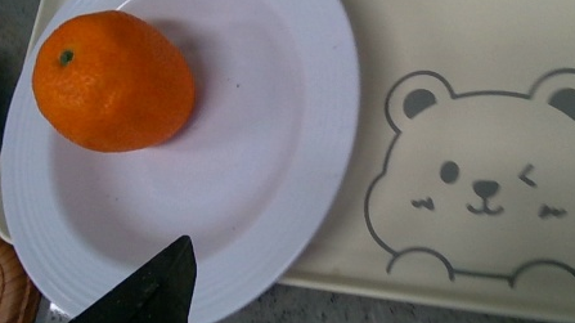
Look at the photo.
**teleop check: sideways distance from claw to the orange located at 113,86? (in mm) Return JSON. Count right as positive.**
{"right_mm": -120}

**tcp to the plate located at 245,183 along the approach axis, how far
(in mm) Return JSON.**
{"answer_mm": 143}

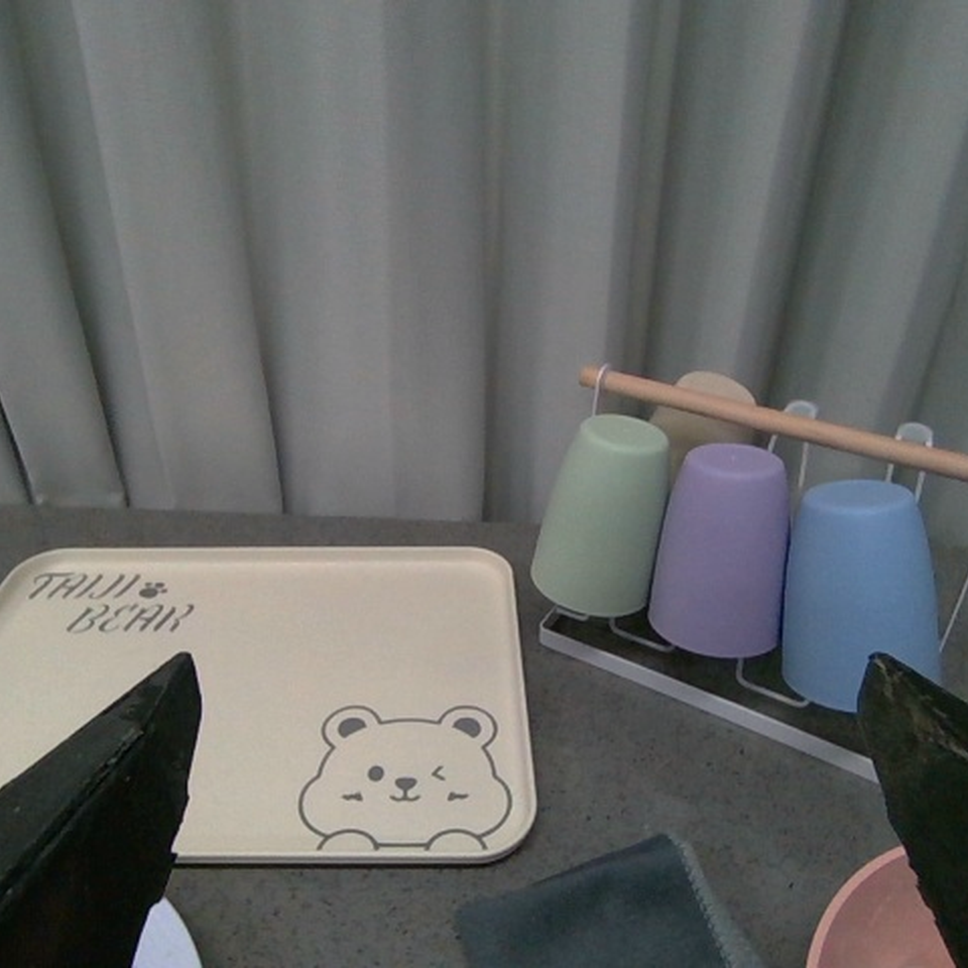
**teleop check: sideways distance from claw to the plate located at 368,737? (in mm) Return JSON. Count right as positive.**
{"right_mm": -55}

**tcp to the cup rack located at 749,694 along the approach axis, how far
(in mm) Return JSON.**
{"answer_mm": 285}

